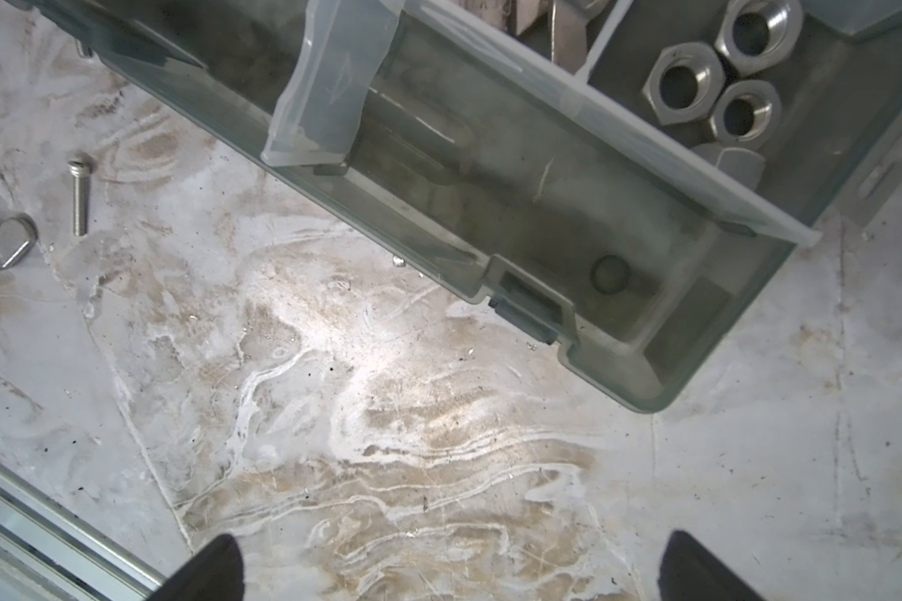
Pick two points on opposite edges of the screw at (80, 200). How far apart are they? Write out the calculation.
Actual span ≈ 3.8 cm
Endpoints: (80, 157), (80, 236)
Span in the image = 236 - 157 = 79 px
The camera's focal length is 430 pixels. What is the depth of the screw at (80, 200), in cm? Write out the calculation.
Distance = focal length * actual span / span in the image = 430 * 3.8 / 79 = 20.7 cm
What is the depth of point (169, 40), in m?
0.193
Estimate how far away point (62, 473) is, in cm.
27.3
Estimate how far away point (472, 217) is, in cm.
18.6
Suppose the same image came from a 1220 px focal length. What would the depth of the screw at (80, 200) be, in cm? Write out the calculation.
Distance = focal length * actual span / span in the image = 1220 * 3.8 / 79 = 58.7 cm
